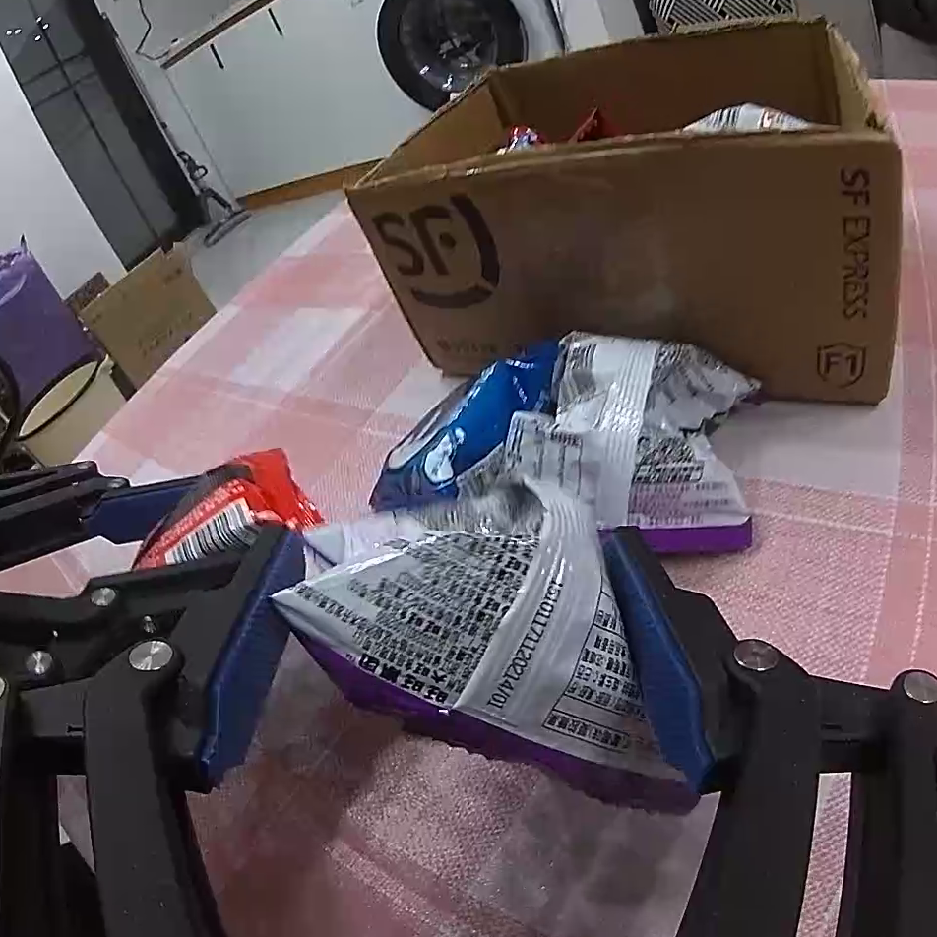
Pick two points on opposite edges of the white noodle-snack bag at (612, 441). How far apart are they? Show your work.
Actual size ~ 7.0 cm
Opposite edges: (508, 431), (713, 452)
Apparent size = sqrt((713 - 508)**2 + (452 - 431)**2) = 206 px
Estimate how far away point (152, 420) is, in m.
0.427
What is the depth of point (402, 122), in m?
2.407
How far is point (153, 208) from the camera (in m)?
2.685
